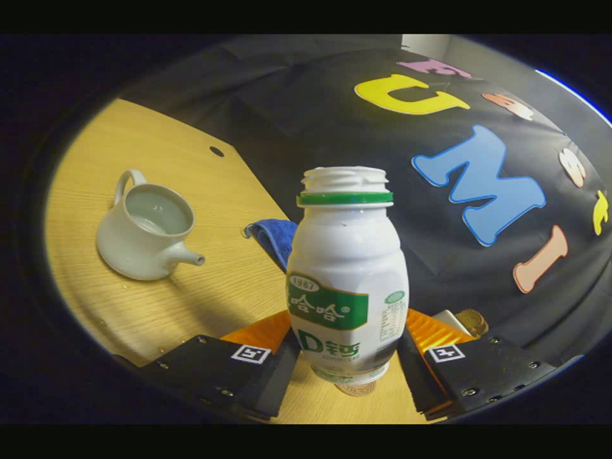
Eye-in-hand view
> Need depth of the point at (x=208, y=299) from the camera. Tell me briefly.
From the viewpoint of this photo, the point at (x=208, y=299) is 14.9 cm away.
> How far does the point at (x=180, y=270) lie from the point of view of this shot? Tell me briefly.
The point at (x=180, y=270) lies at roughly 14.7 cm from the camera.
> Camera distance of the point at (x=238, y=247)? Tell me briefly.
The distance between the lens and the point at (x=238, y=247) is 25.5 cm.
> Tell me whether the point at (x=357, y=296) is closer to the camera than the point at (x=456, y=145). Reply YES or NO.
YES
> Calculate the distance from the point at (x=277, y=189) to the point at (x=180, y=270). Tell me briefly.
Taking depth into account, the point at (x=277, y=189) and the point at (x=180, y=270) are 41.0 cm apart.
